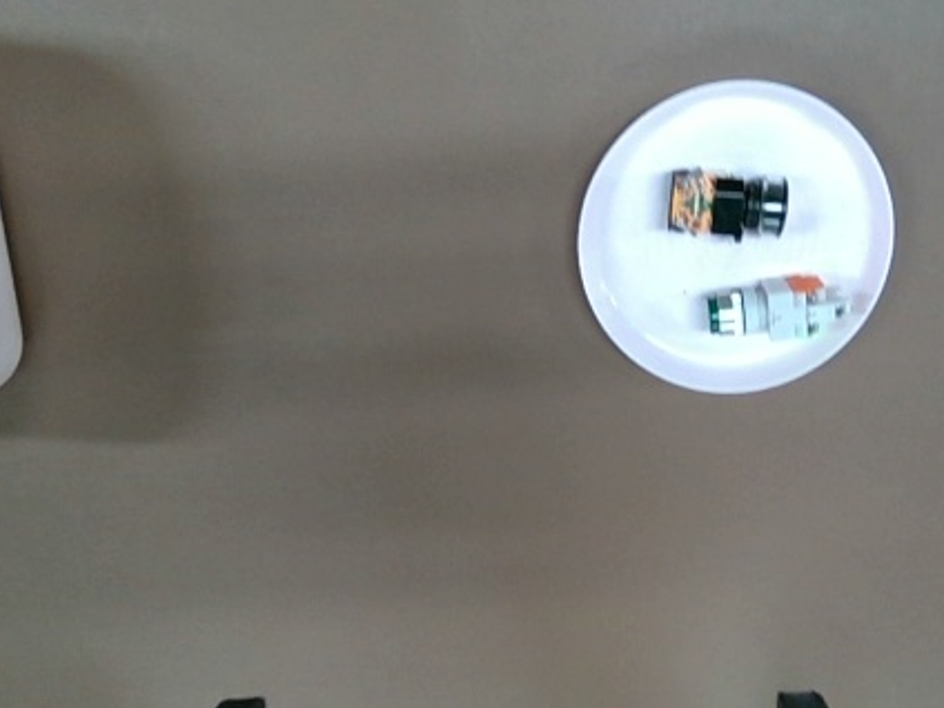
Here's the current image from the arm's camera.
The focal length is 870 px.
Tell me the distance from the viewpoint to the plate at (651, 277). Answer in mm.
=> The depth is 525 mm.
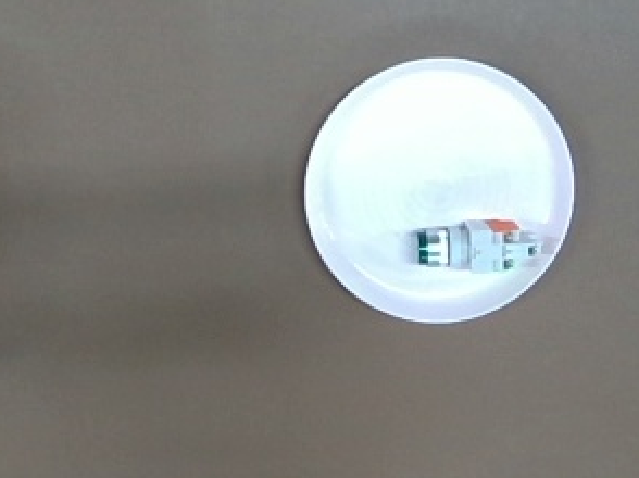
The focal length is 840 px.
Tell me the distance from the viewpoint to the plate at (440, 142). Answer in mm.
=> The depth is 581 mm.
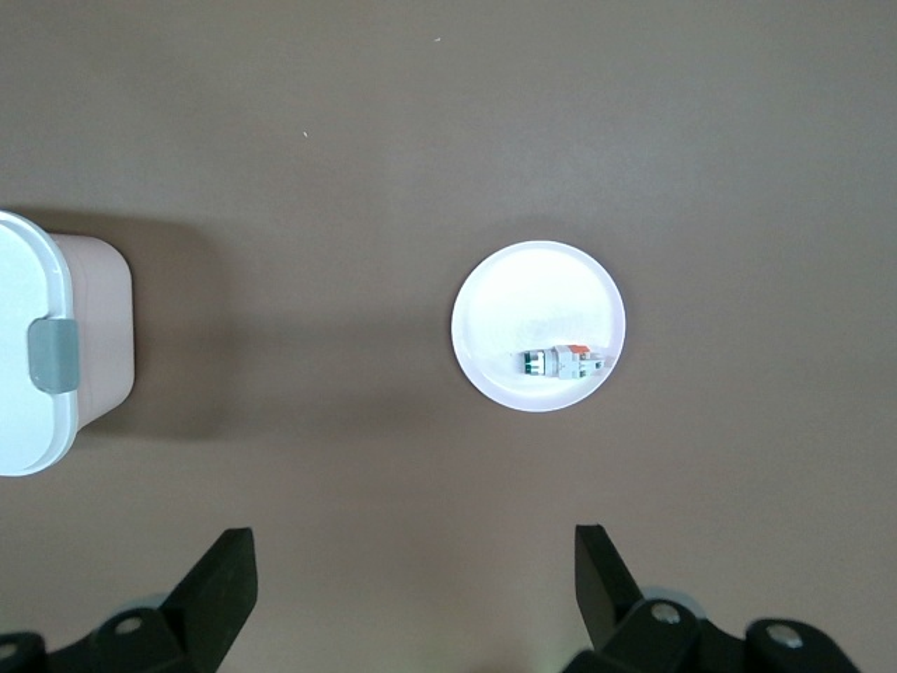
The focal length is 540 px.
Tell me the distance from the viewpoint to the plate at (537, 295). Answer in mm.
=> The depth is 581 mm.
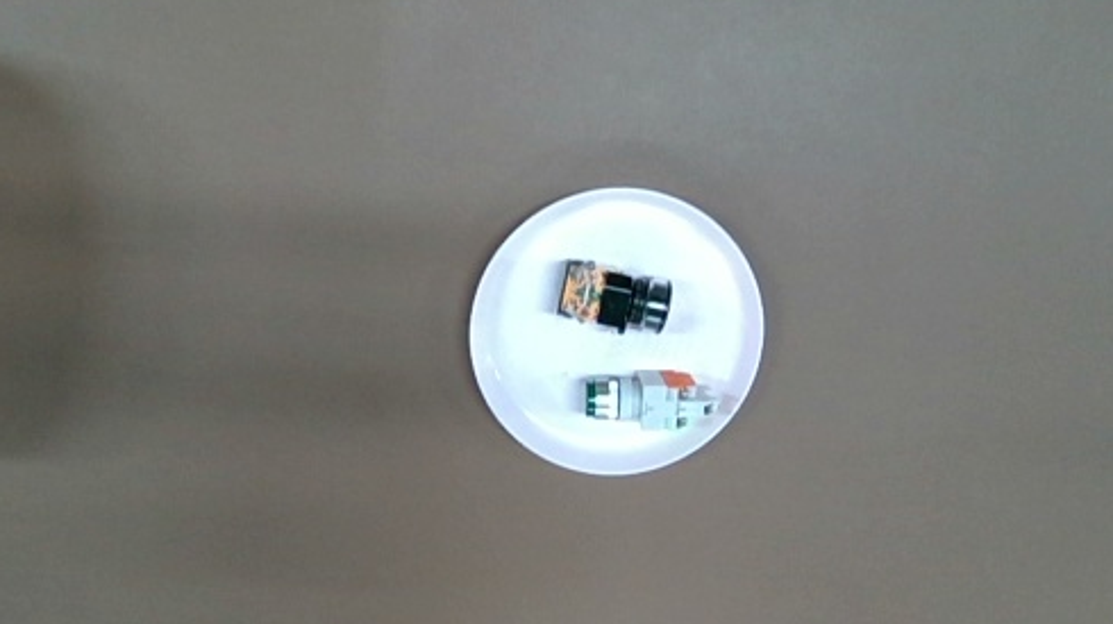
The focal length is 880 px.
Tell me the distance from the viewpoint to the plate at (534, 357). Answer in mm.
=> The depth is 564 mm.
